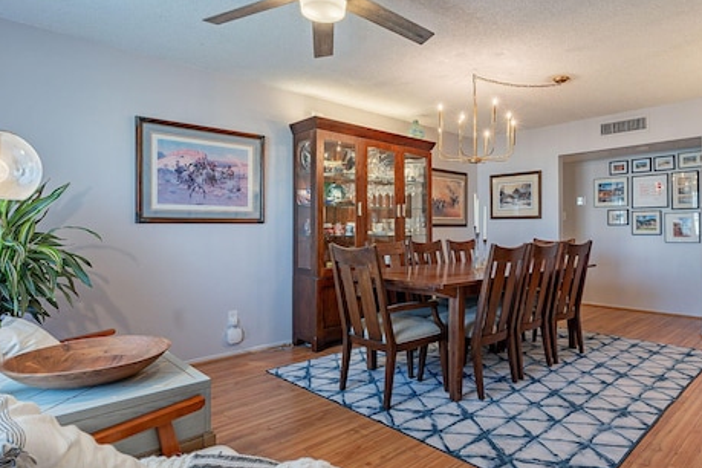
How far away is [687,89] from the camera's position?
3.47m

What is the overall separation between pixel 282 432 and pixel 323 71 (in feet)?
8.81

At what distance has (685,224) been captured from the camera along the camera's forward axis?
4.58m

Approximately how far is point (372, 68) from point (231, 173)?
4.90ft

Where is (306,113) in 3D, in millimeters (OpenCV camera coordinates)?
(-411, -1187, 4199)

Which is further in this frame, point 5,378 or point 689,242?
point 689,242

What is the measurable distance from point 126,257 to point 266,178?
1289 millimetres

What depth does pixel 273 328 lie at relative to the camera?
4.00 m

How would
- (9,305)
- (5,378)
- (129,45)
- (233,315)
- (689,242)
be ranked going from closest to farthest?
(5,378), (9,305), (129,45), (233,315), (689,242)

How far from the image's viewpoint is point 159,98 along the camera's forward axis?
3433 mm

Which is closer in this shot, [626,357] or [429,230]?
[626,357]

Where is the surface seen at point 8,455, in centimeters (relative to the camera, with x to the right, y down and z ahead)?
(-51, 33, 72)

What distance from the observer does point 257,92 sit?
391cm

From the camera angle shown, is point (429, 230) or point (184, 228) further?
point (429, 230)

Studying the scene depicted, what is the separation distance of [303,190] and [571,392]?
8.97ft

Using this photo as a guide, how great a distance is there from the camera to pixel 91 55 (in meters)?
3.16

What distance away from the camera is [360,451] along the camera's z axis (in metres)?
2.06

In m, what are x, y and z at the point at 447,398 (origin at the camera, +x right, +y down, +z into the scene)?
(0.61, 1.02, 2.57)

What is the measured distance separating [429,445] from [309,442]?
604mm

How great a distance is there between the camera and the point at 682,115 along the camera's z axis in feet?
12.6

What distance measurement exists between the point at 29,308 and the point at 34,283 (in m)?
0.22

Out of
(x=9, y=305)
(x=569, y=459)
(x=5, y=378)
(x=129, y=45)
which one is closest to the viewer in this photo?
(x=5, y=378)

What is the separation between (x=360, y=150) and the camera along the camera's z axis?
409cm
